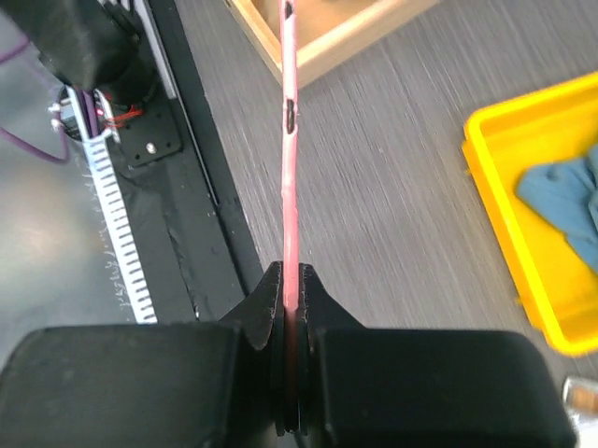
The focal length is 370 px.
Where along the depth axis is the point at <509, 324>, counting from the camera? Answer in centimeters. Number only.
39.4
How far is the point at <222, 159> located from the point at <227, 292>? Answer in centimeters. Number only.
15.9
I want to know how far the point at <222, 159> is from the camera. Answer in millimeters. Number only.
442
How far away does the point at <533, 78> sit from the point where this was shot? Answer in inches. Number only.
16.8
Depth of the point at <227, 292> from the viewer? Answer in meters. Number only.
0.416
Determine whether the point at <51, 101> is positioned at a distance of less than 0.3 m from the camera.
Nope.
